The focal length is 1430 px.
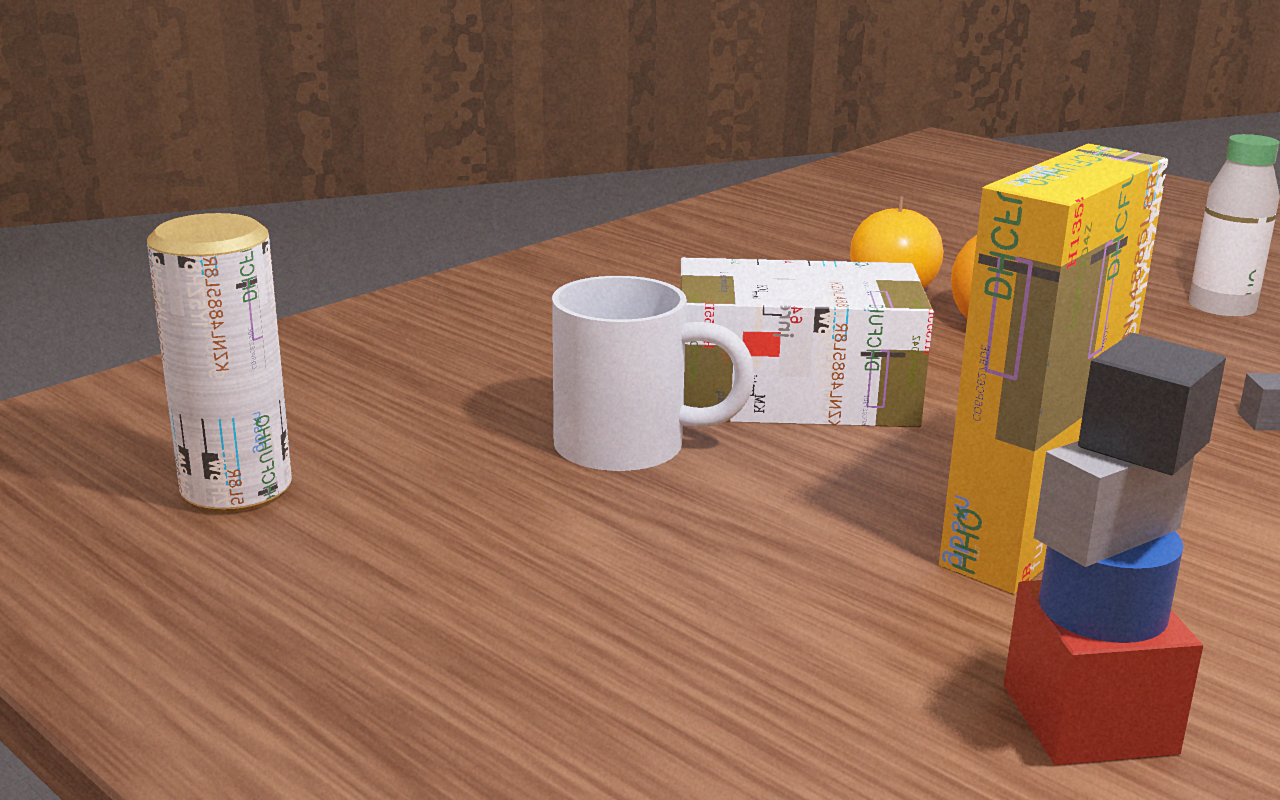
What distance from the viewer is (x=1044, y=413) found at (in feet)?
1.936

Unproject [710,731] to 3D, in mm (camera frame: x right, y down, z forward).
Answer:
(26, 123, 532)

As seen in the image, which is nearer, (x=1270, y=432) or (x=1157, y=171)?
(x=1157, y=171)

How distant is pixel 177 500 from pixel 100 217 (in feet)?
10.234

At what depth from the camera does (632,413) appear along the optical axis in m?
0.714

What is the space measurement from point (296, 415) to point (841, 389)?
29.7 centimetres

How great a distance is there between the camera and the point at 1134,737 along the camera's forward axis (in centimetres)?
51.6

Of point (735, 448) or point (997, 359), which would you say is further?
point (735, 448)

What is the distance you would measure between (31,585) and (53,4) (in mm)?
3099

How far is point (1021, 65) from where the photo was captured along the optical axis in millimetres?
4414

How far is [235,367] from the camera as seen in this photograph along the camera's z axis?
2.126 feet

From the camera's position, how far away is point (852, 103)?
4240 mm

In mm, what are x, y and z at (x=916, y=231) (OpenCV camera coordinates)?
(182, -111, 939)

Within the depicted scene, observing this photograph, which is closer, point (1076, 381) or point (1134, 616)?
point (1134, 616)

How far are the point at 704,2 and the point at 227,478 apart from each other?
348.4 centimetres

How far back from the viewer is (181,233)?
0.636m

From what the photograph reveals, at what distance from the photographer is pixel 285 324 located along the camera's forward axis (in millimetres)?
905
